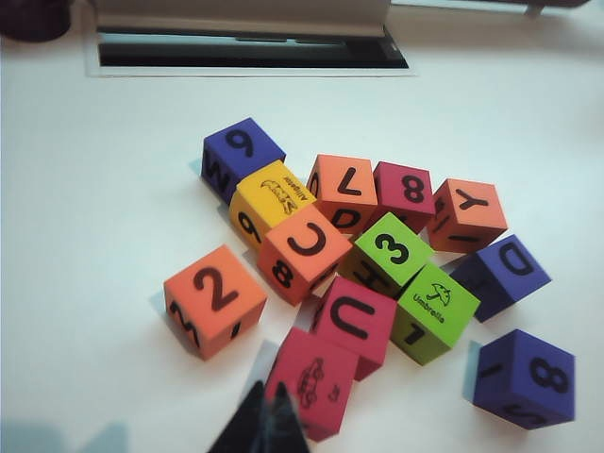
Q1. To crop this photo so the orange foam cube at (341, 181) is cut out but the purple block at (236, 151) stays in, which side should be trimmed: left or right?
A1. right

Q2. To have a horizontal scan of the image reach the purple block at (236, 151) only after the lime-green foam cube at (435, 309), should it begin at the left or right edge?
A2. right

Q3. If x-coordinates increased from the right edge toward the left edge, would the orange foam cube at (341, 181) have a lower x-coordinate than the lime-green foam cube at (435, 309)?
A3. no

